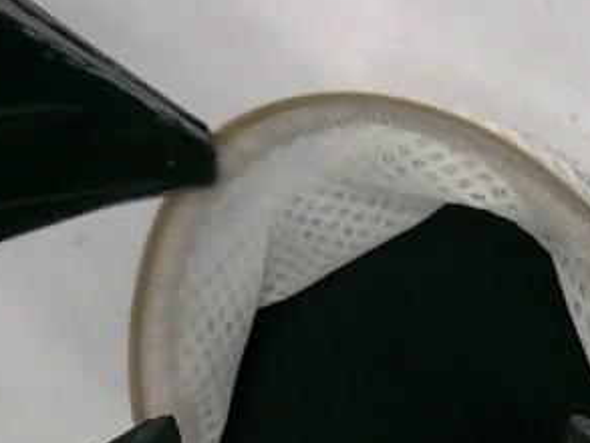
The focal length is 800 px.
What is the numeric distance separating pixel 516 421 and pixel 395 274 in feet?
0.172

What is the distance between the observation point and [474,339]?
212mm

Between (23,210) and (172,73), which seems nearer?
(23,210)

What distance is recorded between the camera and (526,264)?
20.8cm

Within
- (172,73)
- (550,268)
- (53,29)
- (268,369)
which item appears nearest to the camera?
(53,29)

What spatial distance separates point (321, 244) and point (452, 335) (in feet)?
0.145

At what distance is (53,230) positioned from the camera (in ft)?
1.156

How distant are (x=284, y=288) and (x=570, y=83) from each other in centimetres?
13.9

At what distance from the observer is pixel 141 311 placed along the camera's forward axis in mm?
220

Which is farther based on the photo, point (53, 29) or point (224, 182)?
point (224, 182)

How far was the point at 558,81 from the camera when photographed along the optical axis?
291 millimetres

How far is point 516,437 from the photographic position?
7.96 inches

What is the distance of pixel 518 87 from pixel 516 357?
127 millimetres

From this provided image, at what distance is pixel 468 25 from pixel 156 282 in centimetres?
16.4

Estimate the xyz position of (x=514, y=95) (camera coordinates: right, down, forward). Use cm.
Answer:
(8.2, -4.7, 29.6)

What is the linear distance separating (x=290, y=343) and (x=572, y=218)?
0.092 metres

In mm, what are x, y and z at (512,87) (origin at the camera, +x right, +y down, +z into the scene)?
(81, -50, 297)

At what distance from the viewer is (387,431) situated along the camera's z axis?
0.709ft

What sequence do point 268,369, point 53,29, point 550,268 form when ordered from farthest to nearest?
point 268,369 → point 550,268 → point 53,29

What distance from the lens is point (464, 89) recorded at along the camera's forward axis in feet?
0.993

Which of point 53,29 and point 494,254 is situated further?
point 494,254

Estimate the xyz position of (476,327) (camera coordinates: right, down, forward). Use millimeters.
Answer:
(49, 29, 212)

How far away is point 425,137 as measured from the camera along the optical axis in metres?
0.188
